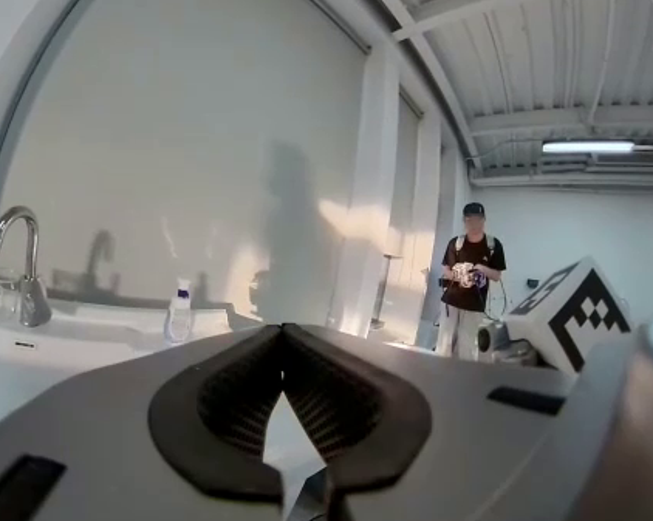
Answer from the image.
How far from the camera would you say the spot at pixel (300, 74) is? Answer in a sentence.
From the viewpoint of this photo, the spot at pixel (300, 74) is 87.8 cm away.
Which is further off, the spot at pixel (133, 110) or the spot at pixel (454, 198)? Answer in a sentence.
Comparing the spot at pixel (454, 198) and the spot at pixel (133, 110), the more distant object is the spot at pixel (454, 198).
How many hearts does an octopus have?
Three
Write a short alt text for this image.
A wide-angle gripper view of a white room with a sink, a spray bottle and someone in a dark cap holding a device.
distance camera the person seen at (469, 286)
Answer in a sentence.
From the look of it, the person seen at (469, 286) is 157.8 cm from the camera.
ok so the spot at pixel (262, 78) and the spot at pixel (316, 88), which one is further away from the camera in this shot
Answer in a sentence.
Checking the spot at pixel (262, 78) against the spot at pixel (316, 88), the farther from the camera turns out to be the spot at pixel (316, 88).
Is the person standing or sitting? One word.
Standing
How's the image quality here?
A bit soft, with wide-angle distortion
